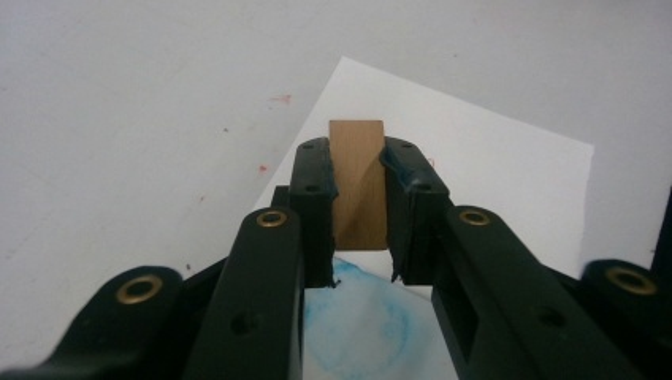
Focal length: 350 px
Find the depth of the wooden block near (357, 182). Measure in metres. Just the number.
0.105
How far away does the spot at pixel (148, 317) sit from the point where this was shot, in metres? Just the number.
0.055
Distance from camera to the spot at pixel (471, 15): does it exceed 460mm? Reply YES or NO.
NO
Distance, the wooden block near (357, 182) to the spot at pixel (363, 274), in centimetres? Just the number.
6.7
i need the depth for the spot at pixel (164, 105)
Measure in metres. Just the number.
0.195
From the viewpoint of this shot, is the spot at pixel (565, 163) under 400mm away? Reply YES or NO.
YES
